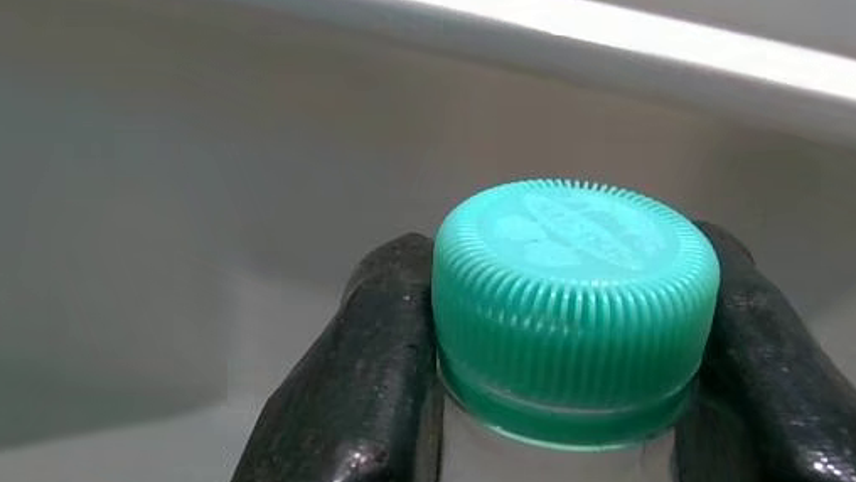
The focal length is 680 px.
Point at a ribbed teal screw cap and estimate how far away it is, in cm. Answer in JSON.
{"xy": [577, 287], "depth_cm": 6.4}
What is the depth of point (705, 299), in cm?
6.7
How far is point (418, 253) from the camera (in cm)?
7.9
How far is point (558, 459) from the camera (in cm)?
7.2
